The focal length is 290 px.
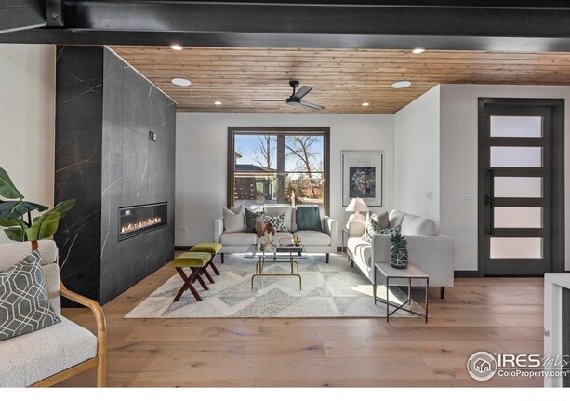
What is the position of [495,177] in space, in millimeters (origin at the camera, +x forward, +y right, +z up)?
(4183, 3010, 333)

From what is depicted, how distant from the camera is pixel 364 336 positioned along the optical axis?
2.43 m

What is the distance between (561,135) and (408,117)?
2.06 metres

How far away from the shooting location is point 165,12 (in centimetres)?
211

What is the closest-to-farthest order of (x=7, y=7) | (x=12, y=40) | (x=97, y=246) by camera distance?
(x=7, y=7), (x=12, y=40), (x=97, y=246)

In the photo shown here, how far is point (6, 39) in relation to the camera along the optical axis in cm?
222

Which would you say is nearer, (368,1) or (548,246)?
(368,1)

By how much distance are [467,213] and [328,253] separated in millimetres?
2088

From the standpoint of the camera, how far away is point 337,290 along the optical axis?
3476 millimetres

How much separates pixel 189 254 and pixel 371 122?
4.33 m

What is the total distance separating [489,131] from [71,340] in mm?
5153

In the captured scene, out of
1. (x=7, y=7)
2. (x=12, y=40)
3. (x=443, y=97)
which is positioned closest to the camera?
(x=7, y=7)

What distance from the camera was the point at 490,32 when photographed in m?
2.18

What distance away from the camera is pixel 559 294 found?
4.40ft

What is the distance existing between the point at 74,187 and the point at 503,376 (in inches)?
158

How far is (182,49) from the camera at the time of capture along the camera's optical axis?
3189 mm

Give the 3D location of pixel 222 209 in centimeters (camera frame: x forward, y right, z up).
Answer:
(561, -120, -18)

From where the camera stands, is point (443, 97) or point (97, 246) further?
point (443, 97)

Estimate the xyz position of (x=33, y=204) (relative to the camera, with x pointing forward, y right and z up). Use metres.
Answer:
(2.33, -2.02, -0.03)

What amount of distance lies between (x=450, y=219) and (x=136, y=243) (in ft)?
13.9

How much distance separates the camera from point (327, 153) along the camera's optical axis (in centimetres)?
580

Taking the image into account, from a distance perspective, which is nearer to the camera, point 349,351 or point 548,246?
point 349,351

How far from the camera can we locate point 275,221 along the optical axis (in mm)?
5035
